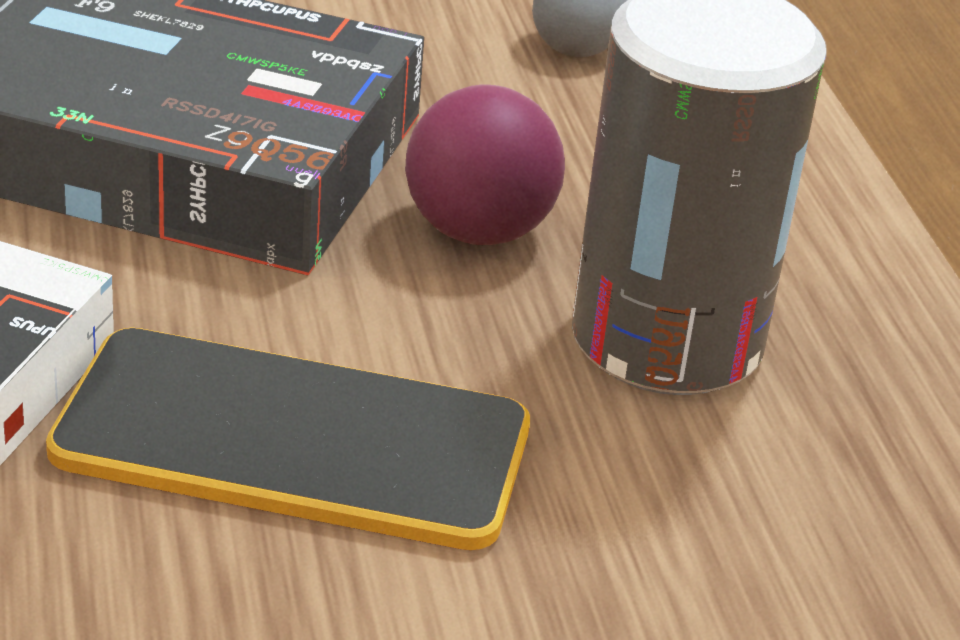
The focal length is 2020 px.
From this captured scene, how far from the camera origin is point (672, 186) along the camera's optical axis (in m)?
0.616

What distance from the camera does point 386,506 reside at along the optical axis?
59.9cm

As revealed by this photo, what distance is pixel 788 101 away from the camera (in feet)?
1.980

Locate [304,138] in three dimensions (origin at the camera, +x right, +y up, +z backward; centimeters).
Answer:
(-6.1, 6.3, -70.7)

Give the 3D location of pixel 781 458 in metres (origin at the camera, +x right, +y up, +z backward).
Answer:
(0.096, -0.044, -0.645)

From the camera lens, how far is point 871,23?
2.385 metres

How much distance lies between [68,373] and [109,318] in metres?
0.027

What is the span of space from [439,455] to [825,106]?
291mm

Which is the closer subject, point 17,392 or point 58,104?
point 17,392

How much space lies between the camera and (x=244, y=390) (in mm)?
638

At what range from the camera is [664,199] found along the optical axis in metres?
0.620

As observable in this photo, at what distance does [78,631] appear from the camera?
56.0 cm

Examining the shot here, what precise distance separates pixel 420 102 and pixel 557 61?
70mm

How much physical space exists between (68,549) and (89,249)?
153mm

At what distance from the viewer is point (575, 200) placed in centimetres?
75.7

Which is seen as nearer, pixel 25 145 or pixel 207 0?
pixel 25 145

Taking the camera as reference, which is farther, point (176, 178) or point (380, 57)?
point (380, 57)
